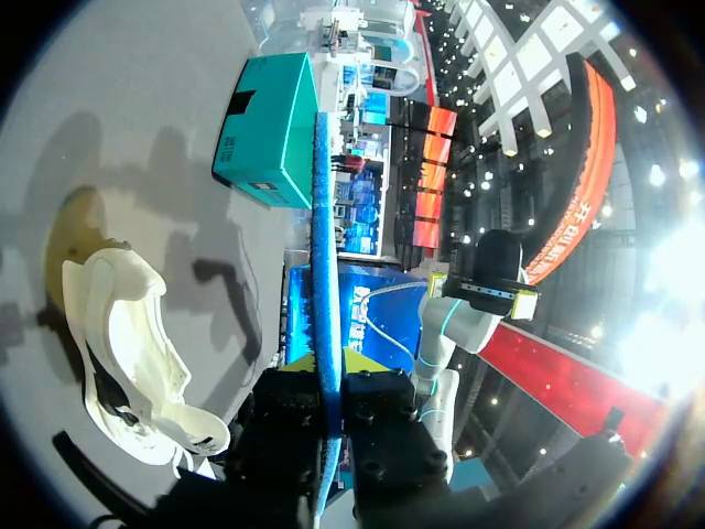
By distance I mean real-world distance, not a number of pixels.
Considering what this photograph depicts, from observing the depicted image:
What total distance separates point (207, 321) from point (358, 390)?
0.449 metres

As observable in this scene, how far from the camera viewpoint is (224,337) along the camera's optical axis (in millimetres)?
476

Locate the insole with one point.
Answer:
[324, 209]

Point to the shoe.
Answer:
[122, 343]

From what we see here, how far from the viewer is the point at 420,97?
586.7 cm

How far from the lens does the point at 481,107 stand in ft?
15.903

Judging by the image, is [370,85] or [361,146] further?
[361,146]

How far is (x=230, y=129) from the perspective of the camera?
1.149ft

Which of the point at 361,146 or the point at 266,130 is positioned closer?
the point at 266,130

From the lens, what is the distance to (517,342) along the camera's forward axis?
3.331 metres

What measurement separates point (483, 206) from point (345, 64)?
5.180 meters

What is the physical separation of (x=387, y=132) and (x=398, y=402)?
764.7 centimetres

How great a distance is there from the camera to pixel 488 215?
5.223m

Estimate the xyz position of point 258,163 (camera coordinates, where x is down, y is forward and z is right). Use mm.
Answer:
(-173, 356, -149)

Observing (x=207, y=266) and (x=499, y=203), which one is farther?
(x=499, y=203)

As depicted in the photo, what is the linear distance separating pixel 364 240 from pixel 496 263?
273.91 inches

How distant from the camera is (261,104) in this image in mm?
346

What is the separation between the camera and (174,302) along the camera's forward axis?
0.296 metres

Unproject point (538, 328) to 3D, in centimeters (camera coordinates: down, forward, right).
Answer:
(132.4, 339.5, 393.1)
